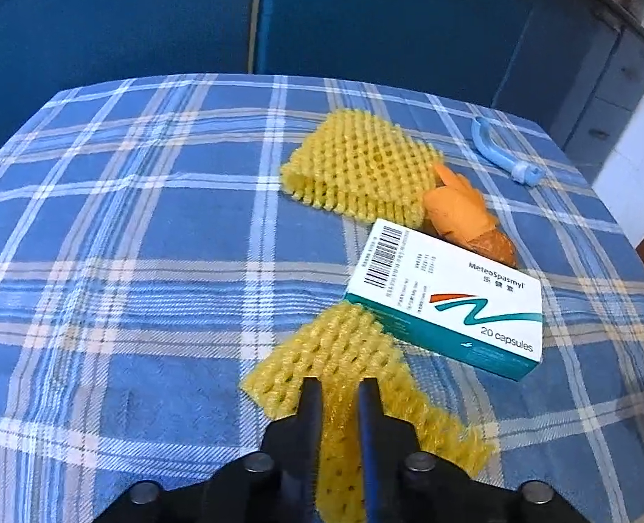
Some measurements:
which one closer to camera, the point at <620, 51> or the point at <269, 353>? the point at <269, 353>
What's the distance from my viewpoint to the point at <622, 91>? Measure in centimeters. roughly 75.4 centimeters
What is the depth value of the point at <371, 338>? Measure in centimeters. roughly 13.6 centimeters
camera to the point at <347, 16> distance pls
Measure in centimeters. roughly 41.4 centimeters
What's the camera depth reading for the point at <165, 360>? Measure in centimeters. roughly 13.5 centimeters
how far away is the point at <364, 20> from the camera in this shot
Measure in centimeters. roughly 42.6 centimeters
